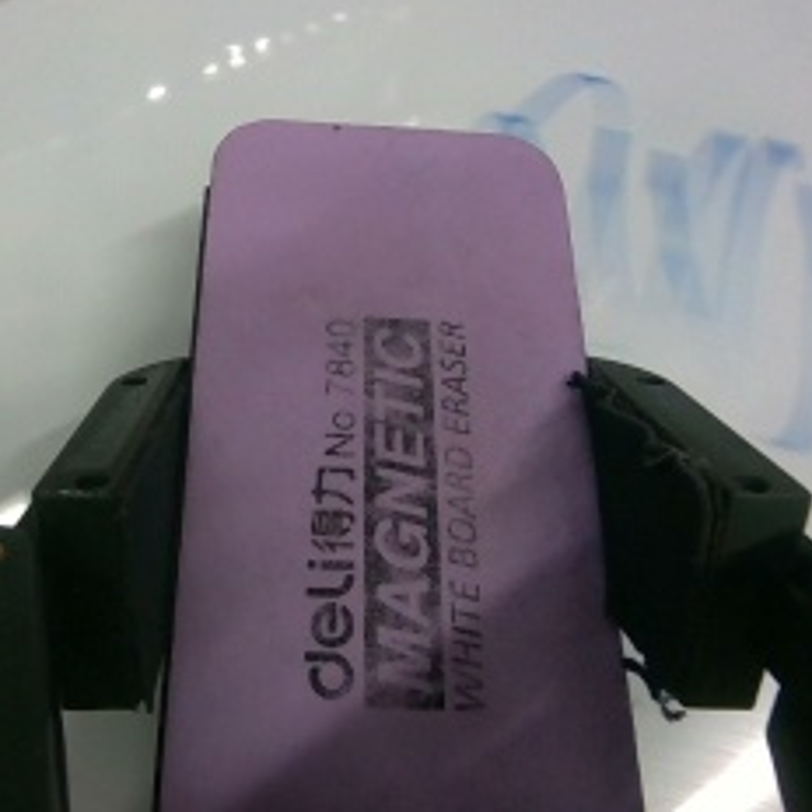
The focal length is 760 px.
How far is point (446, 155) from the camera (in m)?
0.100
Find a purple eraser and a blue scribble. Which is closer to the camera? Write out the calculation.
Purple eraser: pixel (397, 680), depth ≈ 7.6 cm
Blue scribble: pixel (712, 187), depth ≈ 14.5 cm
Depths: 7.6 < 14.5
Closer to the camera: purple eraser
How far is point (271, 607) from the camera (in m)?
0.078
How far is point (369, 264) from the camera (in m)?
0.093
